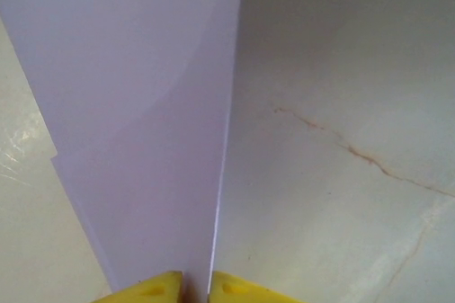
Prompt: Does this frame include the paper?
Response: Yes.

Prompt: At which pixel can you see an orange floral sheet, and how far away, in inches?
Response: This image doesn't seem to have an orange floral sheet in it.

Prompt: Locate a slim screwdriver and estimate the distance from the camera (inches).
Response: I can't find the slim screwdriver in this picture.

